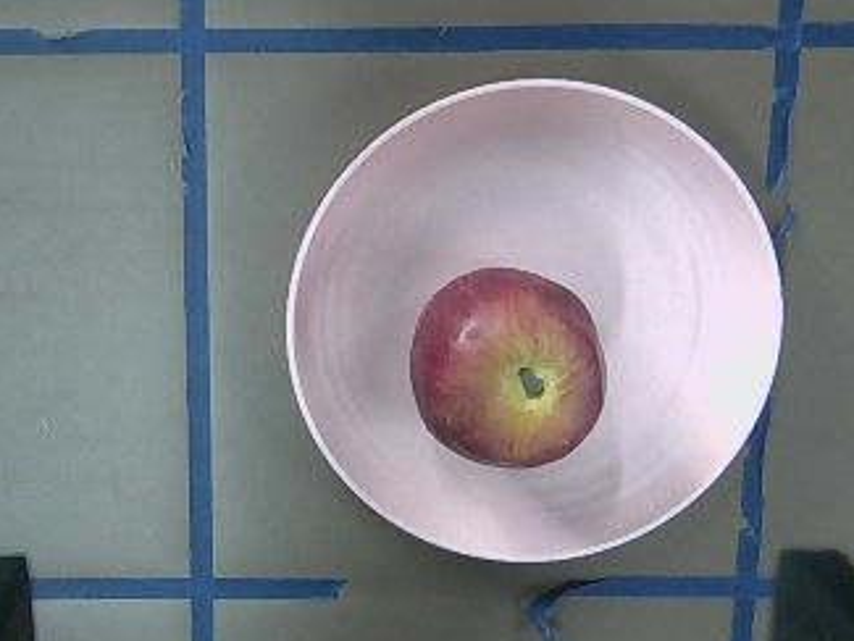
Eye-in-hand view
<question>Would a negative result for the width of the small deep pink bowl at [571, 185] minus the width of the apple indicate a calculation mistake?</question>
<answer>yes</answer>
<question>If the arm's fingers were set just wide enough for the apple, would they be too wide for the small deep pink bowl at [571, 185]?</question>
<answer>no</answer>
